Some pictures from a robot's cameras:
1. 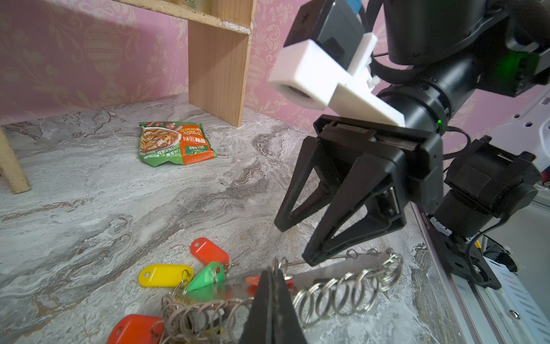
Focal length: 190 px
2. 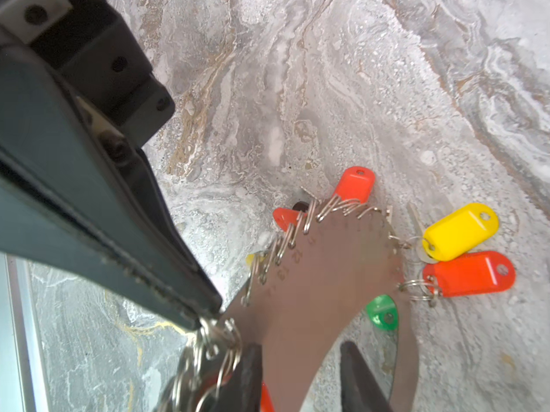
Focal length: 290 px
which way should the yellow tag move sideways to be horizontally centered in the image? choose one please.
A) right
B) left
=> B
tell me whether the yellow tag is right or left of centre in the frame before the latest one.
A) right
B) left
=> B
